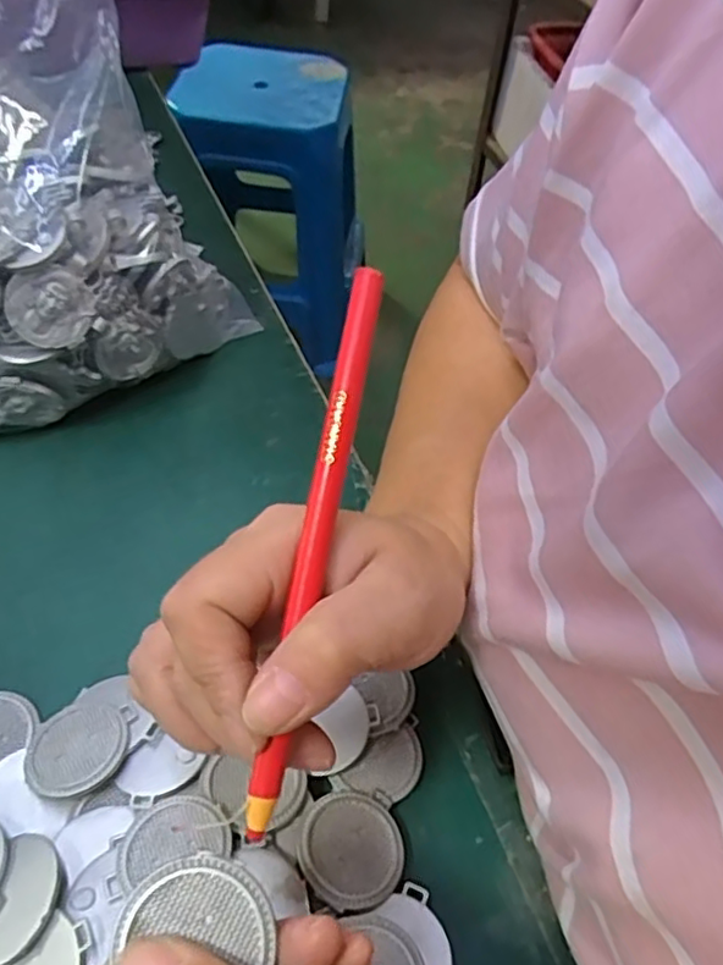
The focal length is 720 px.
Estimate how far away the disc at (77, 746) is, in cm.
29.2
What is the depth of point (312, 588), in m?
0.201
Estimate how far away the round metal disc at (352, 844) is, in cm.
27.2
